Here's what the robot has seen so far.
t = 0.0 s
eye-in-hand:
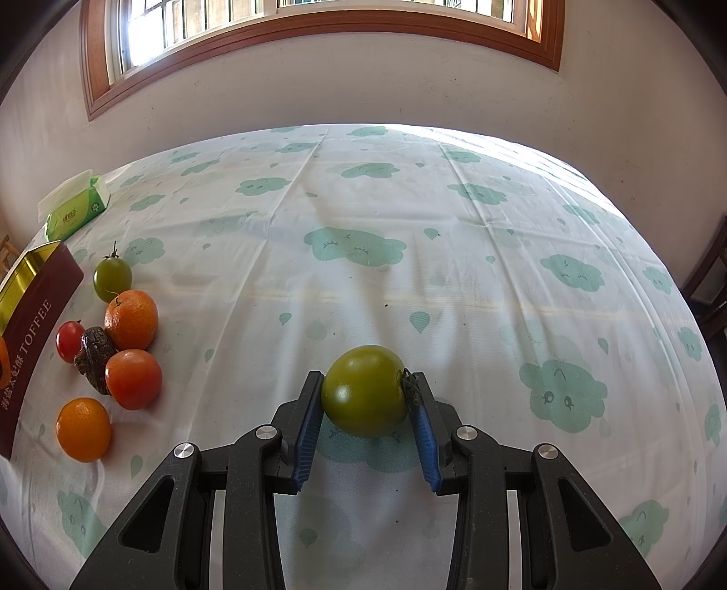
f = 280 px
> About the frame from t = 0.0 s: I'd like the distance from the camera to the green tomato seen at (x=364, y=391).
3.8 inches
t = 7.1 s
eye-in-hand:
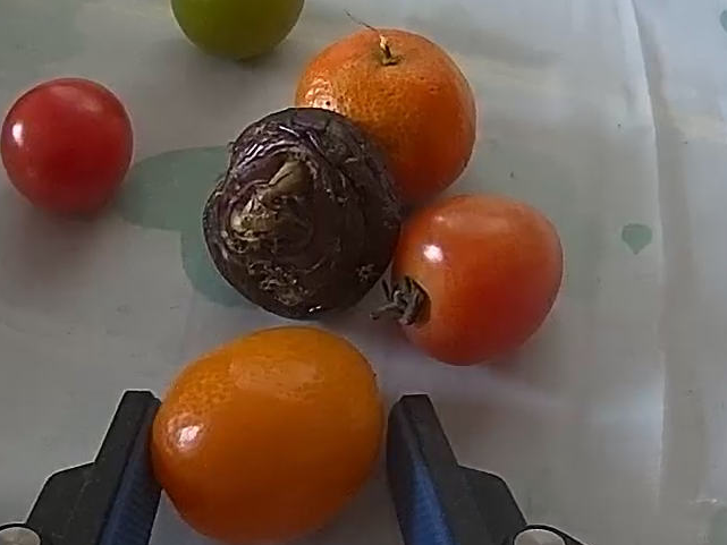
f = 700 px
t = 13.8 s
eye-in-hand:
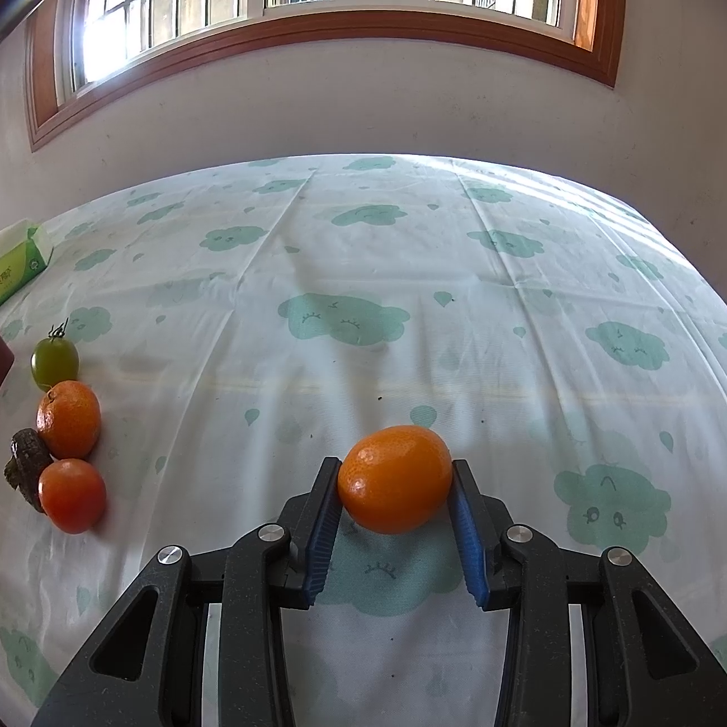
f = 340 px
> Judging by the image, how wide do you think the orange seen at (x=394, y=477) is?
1.5 inches
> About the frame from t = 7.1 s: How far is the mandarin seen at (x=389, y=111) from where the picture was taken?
5.4 inches
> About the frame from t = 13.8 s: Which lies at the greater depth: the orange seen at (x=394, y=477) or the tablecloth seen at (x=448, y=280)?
the tablecloth
